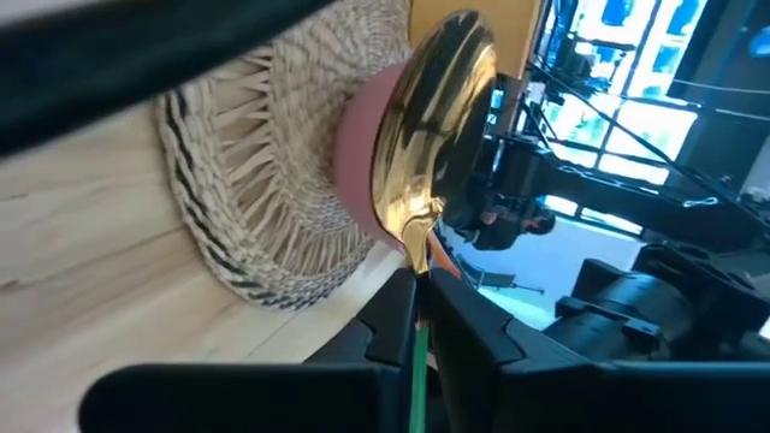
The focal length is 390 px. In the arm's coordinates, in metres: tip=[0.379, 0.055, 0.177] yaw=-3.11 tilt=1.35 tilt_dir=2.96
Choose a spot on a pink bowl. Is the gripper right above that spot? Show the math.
Pink bowl: at (365, 110)
Spot straight below the gripper: (45, 230)
Error right in the picture ≈ 0.161 m
Error up in the picture ≈ 0.000 m
Picture right, in the arm's axes = (cos(yaw), sin(yaw)) = (cos(-3.11), sin(-3.11)) = (-1.000, -0.032)
Picture up, in the arm's axes = (-sin(yaw), cos(yaw)) = (0.032, -1.000)
Move = error right × picture right + error up × picture up = 0.161 × (-1.000, -0.032) + 0.000 × (0.032, -1.000) = (-0.161, -0.005) m
Target = tip + move = (0.379, 0.055) + (-0.161, -0.005) = (0.218, 0.050) m
Distance to move = √((-0.161)² + (-0.005)²) = 0.161 m
Lined up (within 0.02 m)? 0.161 ≥ 0.02, so no
